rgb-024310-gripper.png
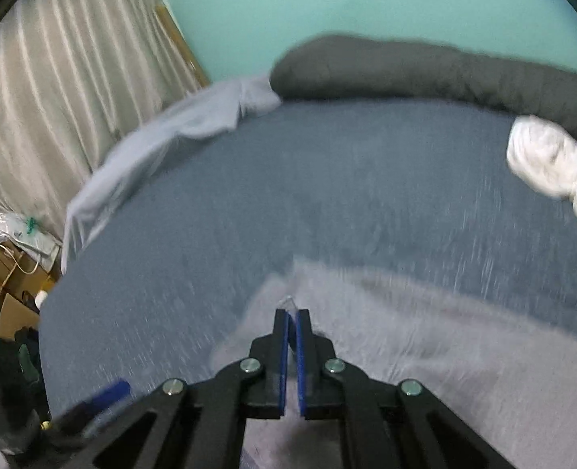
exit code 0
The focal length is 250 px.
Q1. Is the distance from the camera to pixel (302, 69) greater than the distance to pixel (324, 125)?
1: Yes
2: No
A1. 1

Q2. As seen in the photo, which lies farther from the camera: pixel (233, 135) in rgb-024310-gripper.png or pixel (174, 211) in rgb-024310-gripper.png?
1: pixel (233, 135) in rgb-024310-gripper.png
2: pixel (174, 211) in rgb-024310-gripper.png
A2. 1

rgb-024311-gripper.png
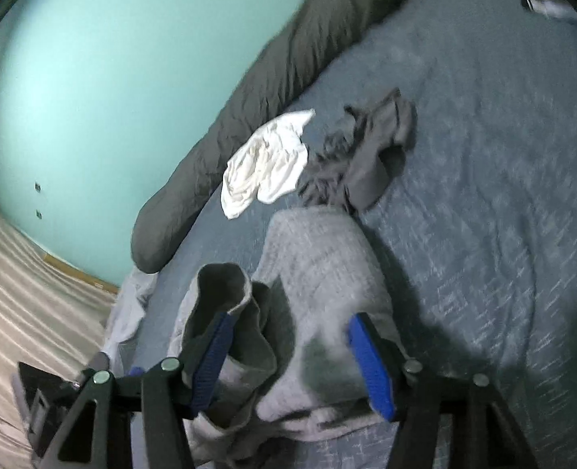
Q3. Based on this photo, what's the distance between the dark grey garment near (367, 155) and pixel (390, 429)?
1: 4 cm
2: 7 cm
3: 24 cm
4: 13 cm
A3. 3

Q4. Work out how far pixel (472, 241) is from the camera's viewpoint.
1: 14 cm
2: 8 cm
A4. 1

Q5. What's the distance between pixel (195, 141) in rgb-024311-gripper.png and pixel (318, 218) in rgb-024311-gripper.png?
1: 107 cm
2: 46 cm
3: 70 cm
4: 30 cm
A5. 1

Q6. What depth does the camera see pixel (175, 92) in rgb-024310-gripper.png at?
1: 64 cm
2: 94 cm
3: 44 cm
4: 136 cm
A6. 4

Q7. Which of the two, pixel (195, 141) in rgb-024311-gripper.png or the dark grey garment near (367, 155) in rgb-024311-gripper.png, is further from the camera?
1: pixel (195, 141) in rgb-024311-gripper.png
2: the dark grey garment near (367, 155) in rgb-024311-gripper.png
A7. 1

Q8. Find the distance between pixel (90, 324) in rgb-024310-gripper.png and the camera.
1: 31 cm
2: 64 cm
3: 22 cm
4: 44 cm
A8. 1

